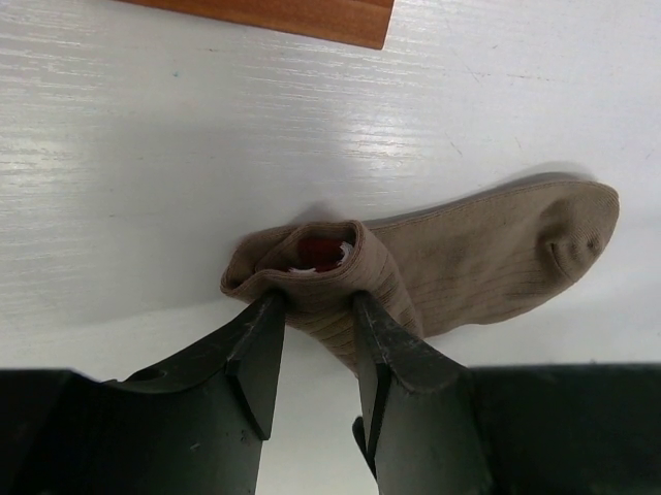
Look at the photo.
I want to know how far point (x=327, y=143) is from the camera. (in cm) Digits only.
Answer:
13.1
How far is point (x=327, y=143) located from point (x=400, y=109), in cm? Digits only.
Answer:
2.7
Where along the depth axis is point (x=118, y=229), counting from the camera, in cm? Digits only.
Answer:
12.3
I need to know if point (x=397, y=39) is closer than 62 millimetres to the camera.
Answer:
no
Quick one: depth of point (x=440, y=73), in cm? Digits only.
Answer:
13.1
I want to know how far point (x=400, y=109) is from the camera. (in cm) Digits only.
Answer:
13.3
